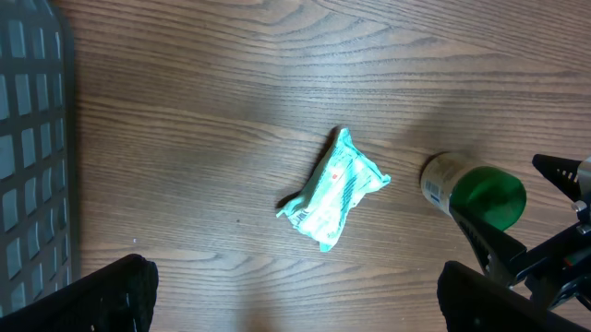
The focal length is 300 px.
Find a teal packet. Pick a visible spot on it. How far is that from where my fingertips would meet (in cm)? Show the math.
Where the fingertips would meet: at (293, 273), depth ≈ 9.5 cm
Teal packet: at (334, 188), depth ≈ 32.0 cm
Ahead = object depth − fingertip depth = 32.0 − 9.5 = 22.5 cm
Right of the fingertips ≈ 4.2 cm
Down from the fingertips ≈ -1.1 cm
Distance = √(ahead² + right² + down²) = √(22.5² + 4.2² + (-1.1)²) = 22.9 cm
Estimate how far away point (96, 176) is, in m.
0.312
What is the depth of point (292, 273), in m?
0.378
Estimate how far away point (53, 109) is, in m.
0.234
